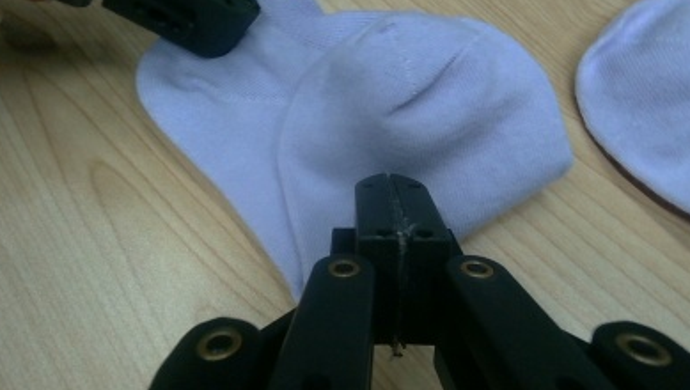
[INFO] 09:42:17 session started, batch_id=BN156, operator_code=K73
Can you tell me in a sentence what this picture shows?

A black gripper with its jaws closed is over pale lavender socks on a light wooden surface, with another black device part at the top left.

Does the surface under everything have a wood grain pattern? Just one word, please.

Yes

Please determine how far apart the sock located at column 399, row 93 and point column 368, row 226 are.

3.8 centimeters.

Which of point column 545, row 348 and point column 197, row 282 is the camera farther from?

Point column 197, row 282.

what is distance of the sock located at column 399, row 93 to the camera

9.7 centimeters.

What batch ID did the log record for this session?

The log recorded batch ID BN156.

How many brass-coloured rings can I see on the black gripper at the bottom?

Four brass-coloured rings

